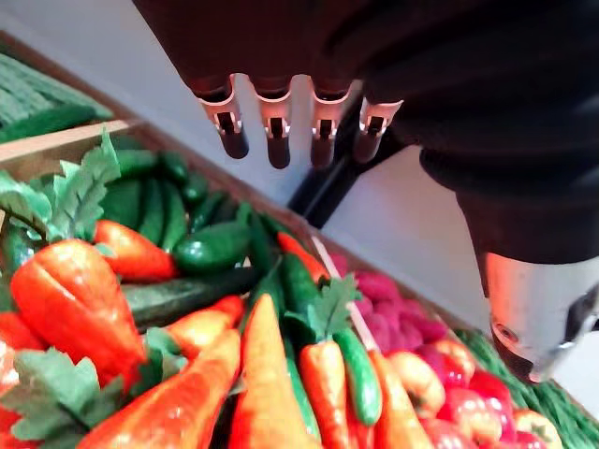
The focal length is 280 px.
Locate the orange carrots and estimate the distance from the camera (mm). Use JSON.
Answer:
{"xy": [76, 299], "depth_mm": 130}

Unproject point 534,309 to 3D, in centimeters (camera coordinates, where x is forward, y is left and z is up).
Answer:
(12.1, -9.7, -3.2)

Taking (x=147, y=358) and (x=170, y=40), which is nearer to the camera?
(x=170, y=40)

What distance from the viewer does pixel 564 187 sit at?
0.219ft

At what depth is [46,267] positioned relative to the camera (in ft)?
0.420

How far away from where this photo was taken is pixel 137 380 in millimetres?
131

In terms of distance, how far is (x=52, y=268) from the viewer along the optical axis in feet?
0.422

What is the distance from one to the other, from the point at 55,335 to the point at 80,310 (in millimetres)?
14

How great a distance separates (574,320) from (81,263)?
0.775ft

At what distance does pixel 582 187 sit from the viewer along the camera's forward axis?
0.065 m

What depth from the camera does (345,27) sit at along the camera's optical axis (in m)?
0.061

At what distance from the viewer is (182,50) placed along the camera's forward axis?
77mm

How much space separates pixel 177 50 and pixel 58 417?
0.136 m

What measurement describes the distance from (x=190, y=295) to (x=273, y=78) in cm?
19.2

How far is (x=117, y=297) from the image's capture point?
0.471 feet

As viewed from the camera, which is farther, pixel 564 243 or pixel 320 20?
pixel 564 243

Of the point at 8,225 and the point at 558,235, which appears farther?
the point at 8,225

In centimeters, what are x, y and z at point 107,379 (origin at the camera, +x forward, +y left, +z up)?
(12.7, 9.0, -6.5)
